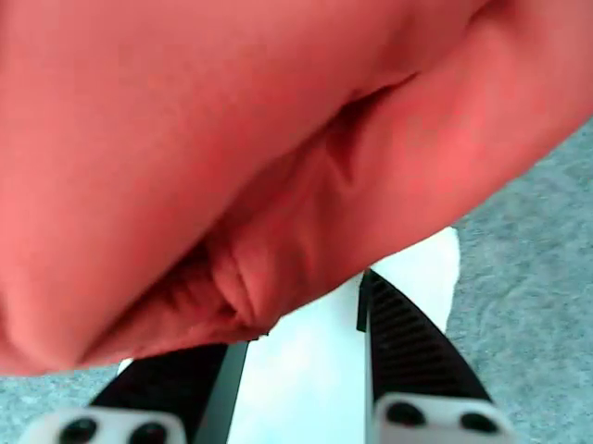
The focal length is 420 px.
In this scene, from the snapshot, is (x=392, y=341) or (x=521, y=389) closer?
(x=392, y=341)

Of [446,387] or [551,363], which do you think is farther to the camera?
[551,363]

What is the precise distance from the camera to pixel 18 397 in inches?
8.72

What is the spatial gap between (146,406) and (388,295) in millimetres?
70

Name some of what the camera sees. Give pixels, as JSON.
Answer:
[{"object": "red shirt", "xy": [232, 139]}]

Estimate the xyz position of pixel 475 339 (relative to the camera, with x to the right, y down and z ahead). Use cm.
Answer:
(8.1, 5.2, 17.9)

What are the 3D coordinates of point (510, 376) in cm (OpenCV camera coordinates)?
(10.0, 7.1, 18.8)

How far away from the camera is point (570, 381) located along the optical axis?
0.19m

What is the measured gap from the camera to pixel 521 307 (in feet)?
0.56

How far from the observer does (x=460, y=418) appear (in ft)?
0.25

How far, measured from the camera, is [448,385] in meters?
0.09

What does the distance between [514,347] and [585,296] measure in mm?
35

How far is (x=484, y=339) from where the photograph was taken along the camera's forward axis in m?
0.18

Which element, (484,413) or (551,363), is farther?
(551,363)

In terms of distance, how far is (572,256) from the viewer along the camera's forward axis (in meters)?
0.15

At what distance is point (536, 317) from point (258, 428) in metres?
0.13

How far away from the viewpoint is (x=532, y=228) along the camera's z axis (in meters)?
0.15
